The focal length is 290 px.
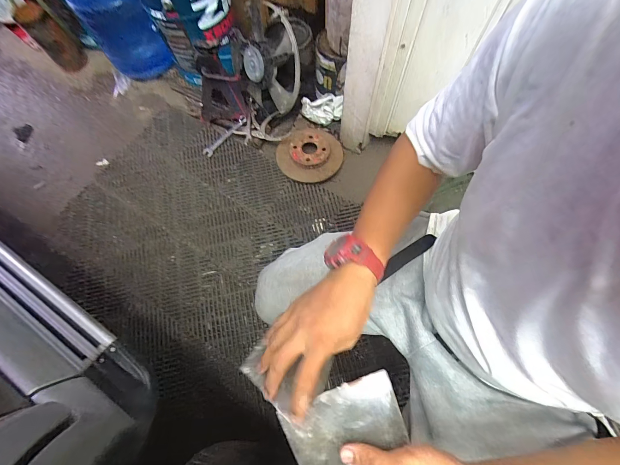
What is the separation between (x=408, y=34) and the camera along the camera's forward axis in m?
0.640

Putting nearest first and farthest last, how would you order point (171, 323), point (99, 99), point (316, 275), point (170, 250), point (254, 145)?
1. point (316, 275)
2. point (171, 323)
3. point (170, 250)
4. point (254, 145)
5. point (99, 99)

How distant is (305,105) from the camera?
3.275 feet

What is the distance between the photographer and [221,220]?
93.5 centimetres

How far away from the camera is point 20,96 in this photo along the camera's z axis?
117.6 cm

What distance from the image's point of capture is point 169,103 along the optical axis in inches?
44.46

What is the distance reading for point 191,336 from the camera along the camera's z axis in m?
0.815

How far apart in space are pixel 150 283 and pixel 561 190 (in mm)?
961

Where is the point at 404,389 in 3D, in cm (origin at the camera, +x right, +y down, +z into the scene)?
(24.7, 41.2, 75.8)

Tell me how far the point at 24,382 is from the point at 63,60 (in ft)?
4.410

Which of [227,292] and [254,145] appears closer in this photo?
[227,292]

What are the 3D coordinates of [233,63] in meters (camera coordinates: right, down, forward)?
(-0.274, -0.603, 1.030)

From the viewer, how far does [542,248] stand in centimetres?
24.9

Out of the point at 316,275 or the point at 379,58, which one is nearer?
the point at 316,275

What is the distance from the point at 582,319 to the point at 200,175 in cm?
102.0

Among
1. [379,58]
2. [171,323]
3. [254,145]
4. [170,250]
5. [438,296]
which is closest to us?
[438,296]

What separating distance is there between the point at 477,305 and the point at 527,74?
0.273 meters

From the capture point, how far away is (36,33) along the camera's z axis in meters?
1.070

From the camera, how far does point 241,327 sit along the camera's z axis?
828 mm

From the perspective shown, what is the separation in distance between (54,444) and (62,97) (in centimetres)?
137.1

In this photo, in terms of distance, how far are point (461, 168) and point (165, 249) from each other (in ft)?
2.830

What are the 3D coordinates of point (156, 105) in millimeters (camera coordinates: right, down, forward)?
(-607, -503, 1143)

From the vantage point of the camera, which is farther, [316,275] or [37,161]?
[37,161]
